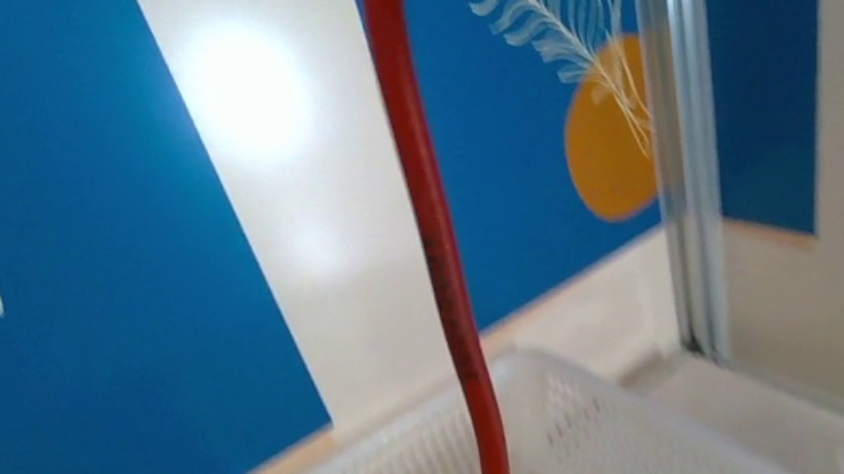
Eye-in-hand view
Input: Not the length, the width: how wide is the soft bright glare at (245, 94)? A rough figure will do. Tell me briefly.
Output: 71 mm
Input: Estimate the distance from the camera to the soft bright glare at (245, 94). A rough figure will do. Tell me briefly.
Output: It's 384 mm away.
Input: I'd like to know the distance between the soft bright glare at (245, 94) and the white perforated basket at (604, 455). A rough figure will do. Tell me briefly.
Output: approx 359 mm
